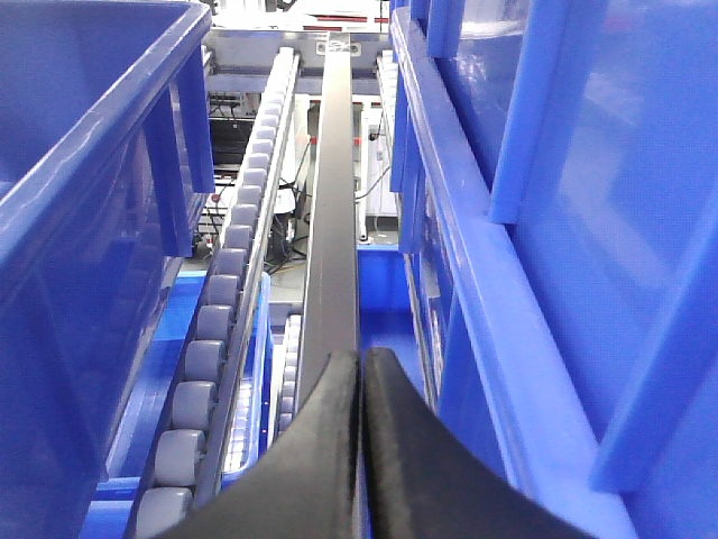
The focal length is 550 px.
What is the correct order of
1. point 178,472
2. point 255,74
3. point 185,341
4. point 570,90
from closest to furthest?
point 570,90 → point 178,472 → point 185,341 → point 255,74

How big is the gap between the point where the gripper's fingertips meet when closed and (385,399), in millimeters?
27

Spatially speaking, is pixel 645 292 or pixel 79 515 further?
pixel 79 515

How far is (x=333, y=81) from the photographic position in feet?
2.559

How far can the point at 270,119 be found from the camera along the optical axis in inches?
25.01

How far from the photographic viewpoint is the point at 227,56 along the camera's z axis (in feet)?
2.950

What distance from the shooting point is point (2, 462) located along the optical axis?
19.7 cm

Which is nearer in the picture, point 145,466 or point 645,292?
point 645,292

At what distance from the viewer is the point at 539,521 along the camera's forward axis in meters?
0.061

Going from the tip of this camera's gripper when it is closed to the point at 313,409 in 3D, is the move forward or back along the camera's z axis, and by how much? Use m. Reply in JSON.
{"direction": "back", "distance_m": 0.031}

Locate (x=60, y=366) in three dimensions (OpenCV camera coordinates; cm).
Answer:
(-12.4, 4.8, 23.3)

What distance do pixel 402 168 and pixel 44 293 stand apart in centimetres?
36.7

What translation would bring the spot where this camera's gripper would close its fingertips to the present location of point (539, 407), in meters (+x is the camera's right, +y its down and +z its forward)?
(0.040, 0.004, 0.003)

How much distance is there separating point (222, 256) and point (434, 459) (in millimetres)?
404

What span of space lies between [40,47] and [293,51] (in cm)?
48.5

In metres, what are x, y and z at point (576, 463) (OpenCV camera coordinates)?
(0.043, 0.042, 0.110)

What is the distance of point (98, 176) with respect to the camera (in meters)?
0.237

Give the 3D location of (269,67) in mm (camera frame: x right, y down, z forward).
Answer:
(-148, -305, 927)

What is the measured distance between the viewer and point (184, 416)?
0.333 metres

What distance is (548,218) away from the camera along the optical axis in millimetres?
161

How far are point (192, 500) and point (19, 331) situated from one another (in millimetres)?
149

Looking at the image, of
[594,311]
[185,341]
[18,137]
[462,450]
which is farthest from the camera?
[18,137]

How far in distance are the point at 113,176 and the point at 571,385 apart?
24.8 cm

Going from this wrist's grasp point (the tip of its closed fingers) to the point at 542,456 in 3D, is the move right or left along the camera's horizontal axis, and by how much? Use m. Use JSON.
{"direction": "right", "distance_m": 0.037}

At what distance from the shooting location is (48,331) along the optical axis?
219 millimetres

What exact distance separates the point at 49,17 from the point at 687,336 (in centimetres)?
49.9

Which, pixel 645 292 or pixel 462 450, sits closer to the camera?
pixel 462 450
